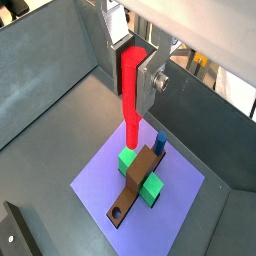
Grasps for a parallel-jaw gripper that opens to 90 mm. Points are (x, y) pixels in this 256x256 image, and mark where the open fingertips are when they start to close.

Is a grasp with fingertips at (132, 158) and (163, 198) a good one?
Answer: Yes

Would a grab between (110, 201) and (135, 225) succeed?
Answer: No

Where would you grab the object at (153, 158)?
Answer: [[124, 174], [162, 197]]

